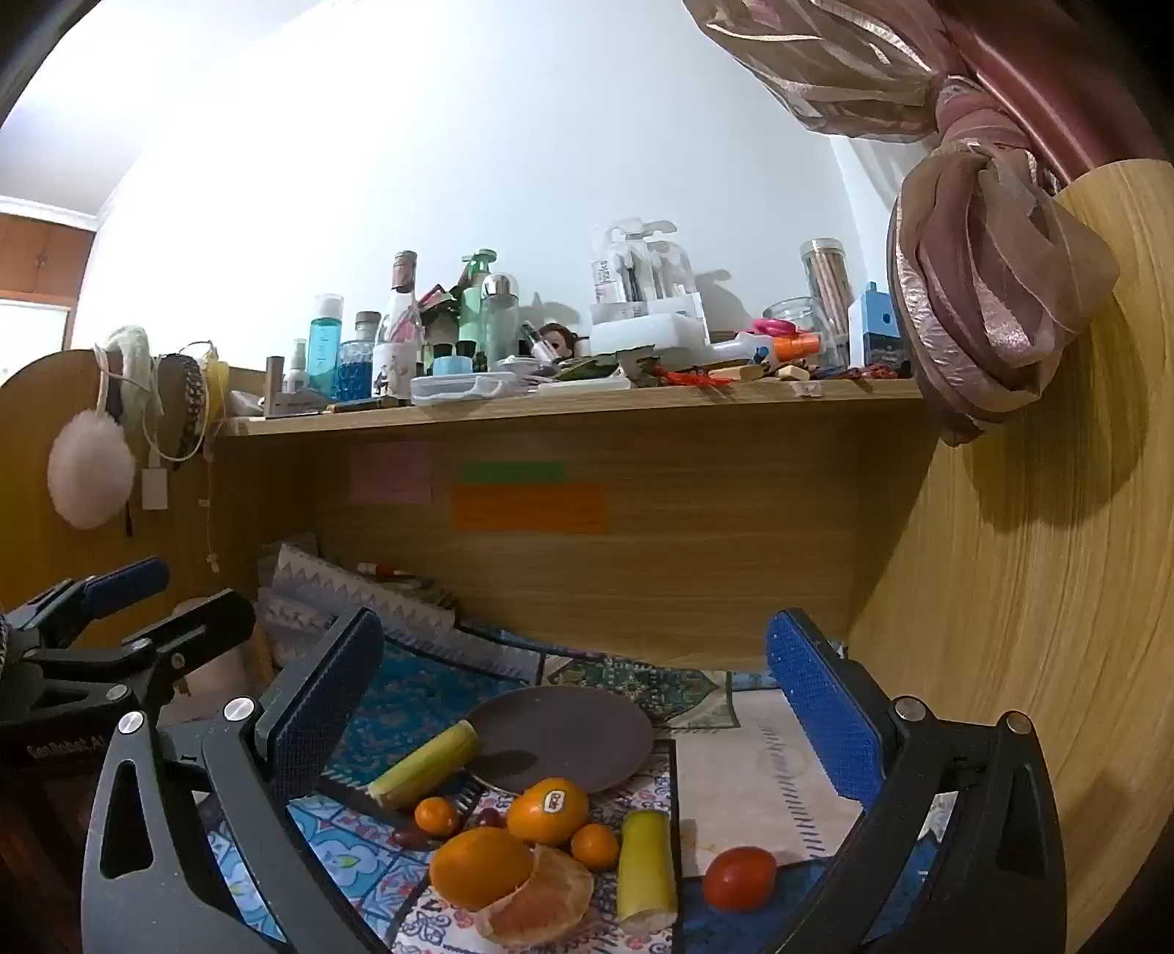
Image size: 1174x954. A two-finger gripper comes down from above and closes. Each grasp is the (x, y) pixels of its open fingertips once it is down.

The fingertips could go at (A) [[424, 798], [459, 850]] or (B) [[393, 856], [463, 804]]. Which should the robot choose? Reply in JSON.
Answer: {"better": "B", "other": "blocked"}

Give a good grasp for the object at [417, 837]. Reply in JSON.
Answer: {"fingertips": [[376, 828], [474, 818]]}

